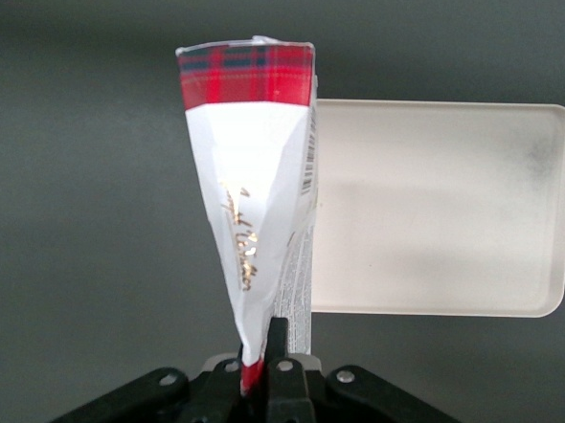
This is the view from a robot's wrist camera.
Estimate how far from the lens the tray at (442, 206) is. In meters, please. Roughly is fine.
0.46 meters.
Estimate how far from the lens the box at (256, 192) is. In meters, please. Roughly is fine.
0.11 meters.
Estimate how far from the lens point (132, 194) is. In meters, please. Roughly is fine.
0.48 meters.
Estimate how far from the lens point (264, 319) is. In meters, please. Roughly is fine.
0.12 meters.
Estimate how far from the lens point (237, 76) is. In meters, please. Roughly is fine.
0.11 meters.
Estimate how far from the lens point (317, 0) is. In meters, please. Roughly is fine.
0.45 meters.
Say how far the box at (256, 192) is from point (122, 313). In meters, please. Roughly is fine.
0.46 meters.
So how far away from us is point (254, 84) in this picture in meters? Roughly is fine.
0.11 meters.
